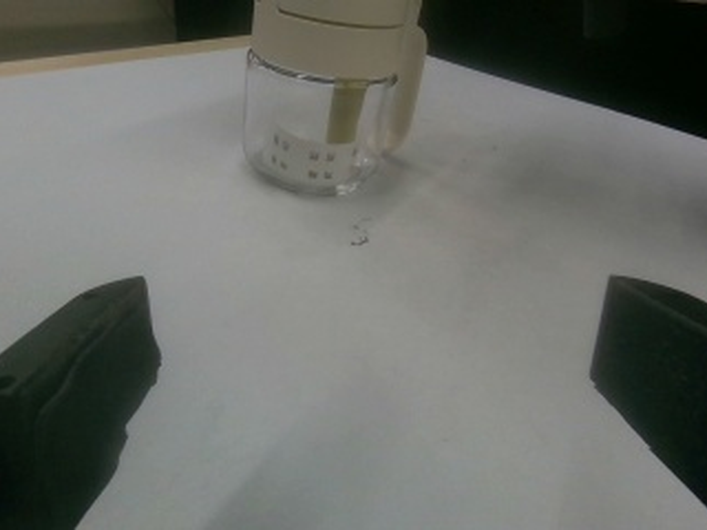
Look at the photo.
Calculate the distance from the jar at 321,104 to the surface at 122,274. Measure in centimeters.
13.0 cm.

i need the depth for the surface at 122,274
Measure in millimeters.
196 mm.

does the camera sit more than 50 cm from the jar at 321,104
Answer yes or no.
No.

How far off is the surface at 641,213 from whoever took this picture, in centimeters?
34.7 cm.

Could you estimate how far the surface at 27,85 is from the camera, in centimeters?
33.7 cm.

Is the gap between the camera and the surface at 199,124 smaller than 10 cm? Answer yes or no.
No.

